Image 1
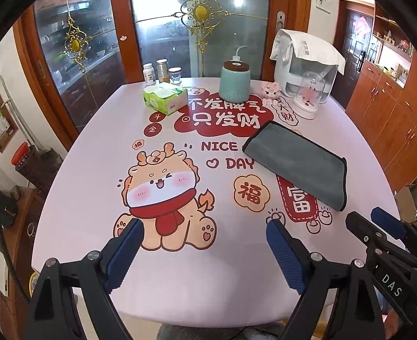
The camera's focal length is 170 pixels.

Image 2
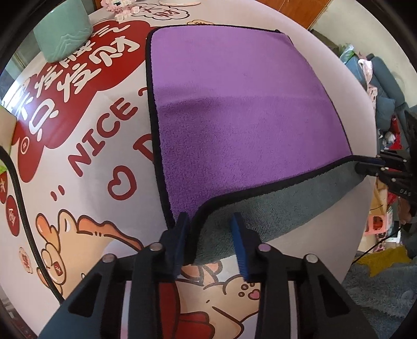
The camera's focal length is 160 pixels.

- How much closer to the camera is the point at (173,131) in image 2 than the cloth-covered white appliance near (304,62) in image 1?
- 35.5cm
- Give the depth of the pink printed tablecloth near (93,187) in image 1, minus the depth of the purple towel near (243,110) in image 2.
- 20.1cm
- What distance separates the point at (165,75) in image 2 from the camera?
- 15.2cm
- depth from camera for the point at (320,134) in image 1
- 49.0cm
